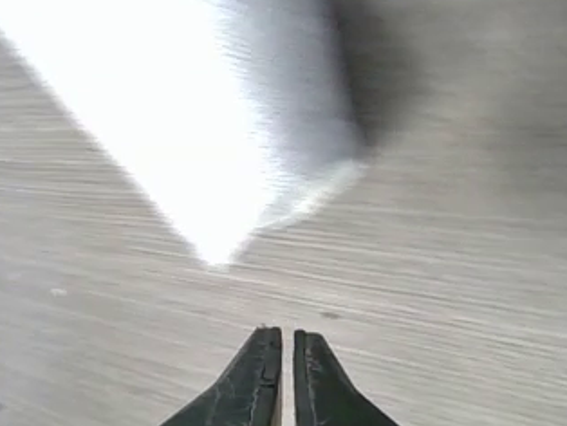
| distance camera to the spot at pixel column 139, row 305 | 28.5 cm |
| spatial distance the spot at pixel column 398, row 244 to the spot at pixel column 96, row 275 | 15.0 cm |
| depth to the spot at pixel column 539, row 363 | 18.1 cm |
| straight-line distance the spot at pixel column 405, row 26 to the spot at pixel column 539, row 363 | 9.2 cm |
| the spot at pixel column 405, row 26 camera depth | 16.1 cm |
